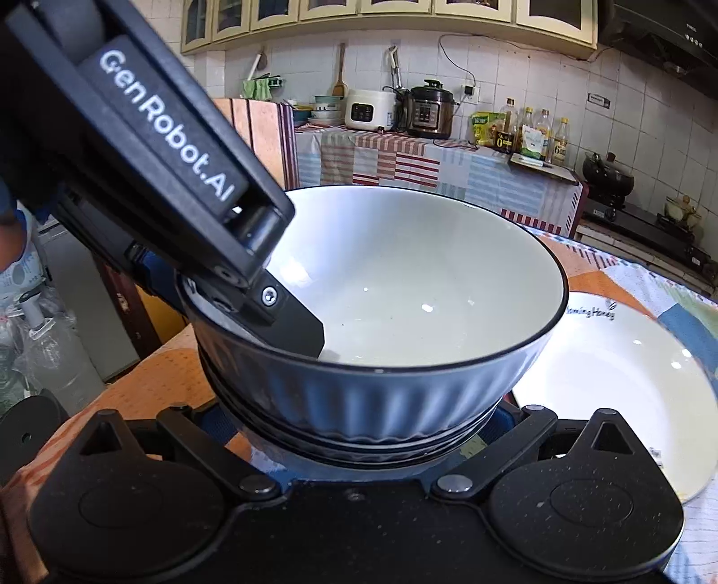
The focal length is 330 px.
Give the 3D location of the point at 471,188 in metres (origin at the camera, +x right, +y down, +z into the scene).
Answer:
(0.452, -0.482, 1.184)

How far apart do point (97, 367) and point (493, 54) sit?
7.319ft

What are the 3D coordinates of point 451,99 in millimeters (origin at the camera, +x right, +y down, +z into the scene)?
(445, -980, 1279)

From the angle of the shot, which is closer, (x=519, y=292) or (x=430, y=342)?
(x=519, y=292)

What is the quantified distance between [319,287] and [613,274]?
1.657ft

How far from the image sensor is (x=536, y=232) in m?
0.513

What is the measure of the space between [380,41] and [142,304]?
1752 mm

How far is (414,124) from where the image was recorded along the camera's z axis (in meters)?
1.350

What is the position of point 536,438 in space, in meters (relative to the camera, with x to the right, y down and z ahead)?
(0.044, 0.031, 0.069)

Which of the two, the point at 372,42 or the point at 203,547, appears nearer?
the point at 203,547

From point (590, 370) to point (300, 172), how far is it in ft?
5.045

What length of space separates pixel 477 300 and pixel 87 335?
139.5 cm

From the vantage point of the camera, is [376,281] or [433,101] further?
[433,101]

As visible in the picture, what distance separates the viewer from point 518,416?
8.9 cm

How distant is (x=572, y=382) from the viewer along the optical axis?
212 mm

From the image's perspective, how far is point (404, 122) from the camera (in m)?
1.464

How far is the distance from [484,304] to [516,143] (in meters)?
1.539

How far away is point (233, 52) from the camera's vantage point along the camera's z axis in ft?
5.572

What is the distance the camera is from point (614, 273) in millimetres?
418

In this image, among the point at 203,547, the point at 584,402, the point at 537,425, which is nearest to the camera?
the point at 203,547

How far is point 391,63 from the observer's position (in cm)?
139.0

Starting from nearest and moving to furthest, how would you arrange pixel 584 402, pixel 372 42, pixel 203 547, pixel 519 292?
pixel 203 547
pixel 519 292
pixel 584 402
pixel 372 42

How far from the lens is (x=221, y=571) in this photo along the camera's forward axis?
3.5 centimetres
